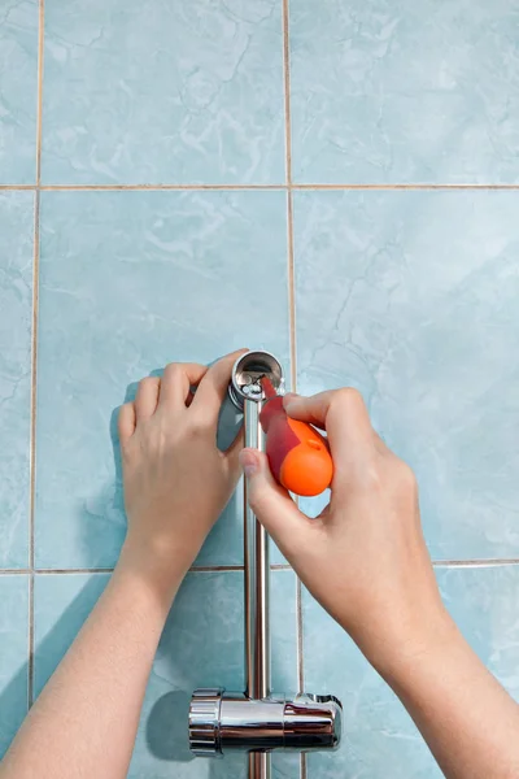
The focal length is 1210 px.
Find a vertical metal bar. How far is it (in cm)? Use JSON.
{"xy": [257, 592], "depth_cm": 89.8}
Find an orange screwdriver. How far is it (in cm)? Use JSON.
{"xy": [293, 448], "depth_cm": 75.8}
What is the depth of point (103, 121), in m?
1.00
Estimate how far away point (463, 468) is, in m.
0.99
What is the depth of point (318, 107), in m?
1.01
